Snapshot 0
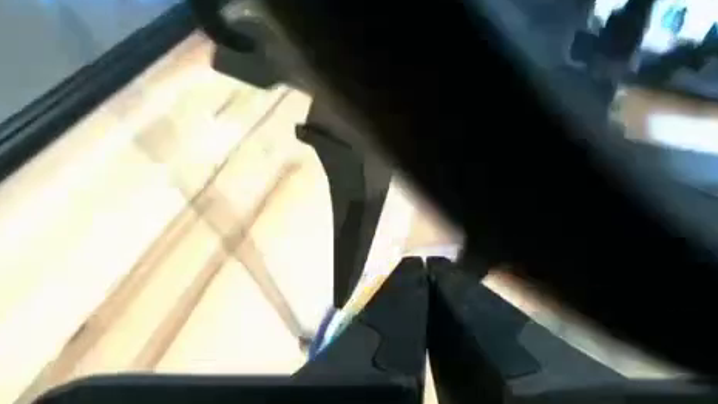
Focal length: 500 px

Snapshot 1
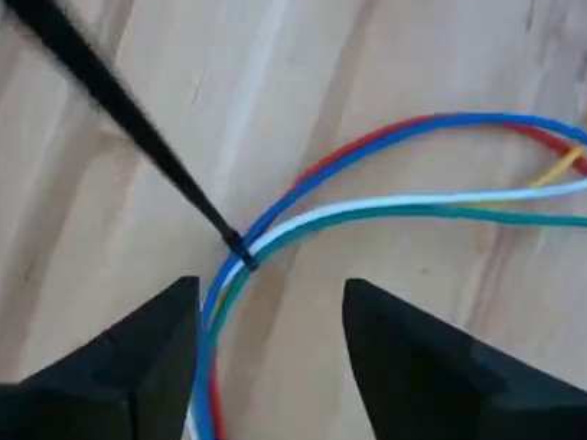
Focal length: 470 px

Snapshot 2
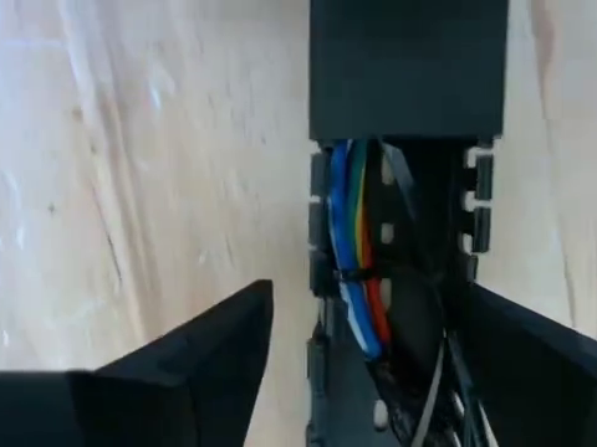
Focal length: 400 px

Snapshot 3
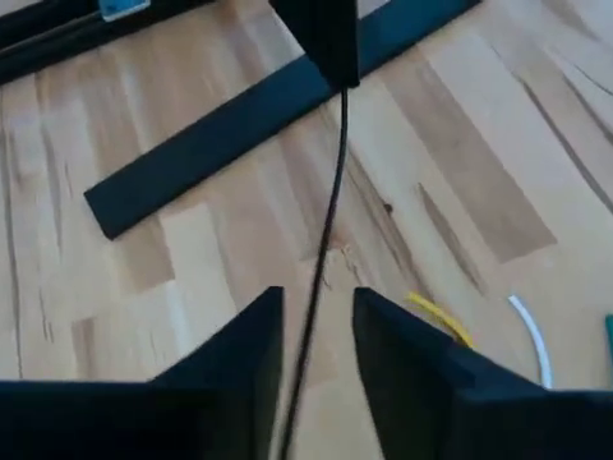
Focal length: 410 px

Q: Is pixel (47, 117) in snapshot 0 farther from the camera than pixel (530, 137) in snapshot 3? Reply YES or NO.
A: YES.
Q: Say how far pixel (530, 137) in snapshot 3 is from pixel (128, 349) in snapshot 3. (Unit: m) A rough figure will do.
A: ~0.35 m.
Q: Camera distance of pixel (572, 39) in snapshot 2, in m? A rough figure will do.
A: ~0.14 m.
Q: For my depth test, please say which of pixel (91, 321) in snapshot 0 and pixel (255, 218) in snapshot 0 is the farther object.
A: Pixel (255, 218) in snapshot 0.
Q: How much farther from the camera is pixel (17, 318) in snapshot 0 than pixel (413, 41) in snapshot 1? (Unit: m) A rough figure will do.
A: 0.07 m.
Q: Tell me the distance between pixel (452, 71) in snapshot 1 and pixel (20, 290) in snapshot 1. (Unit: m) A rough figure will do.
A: ~0.24 m.
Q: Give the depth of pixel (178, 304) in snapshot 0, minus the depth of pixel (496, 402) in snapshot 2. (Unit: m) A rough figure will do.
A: 0.26 m.
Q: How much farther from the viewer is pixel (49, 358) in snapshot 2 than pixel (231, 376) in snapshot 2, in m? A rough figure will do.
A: ~0.10 m.
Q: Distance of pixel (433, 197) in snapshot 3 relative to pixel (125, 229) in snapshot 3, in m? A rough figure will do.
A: ~0.25 m.
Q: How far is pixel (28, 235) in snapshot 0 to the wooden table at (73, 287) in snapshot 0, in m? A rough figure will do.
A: ~0.06 m.
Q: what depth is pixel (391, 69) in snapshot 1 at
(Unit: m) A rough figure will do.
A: ~0.25 m.
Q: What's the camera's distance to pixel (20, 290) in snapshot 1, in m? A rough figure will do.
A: ~0.20 m.
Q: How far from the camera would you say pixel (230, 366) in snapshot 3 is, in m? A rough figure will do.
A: ~0.06 m.
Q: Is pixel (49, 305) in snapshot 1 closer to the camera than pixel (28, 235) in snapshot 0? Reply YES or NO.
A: YES.
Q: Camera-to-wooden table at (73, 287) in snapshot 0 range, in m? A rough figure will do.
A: ~0.34 m.
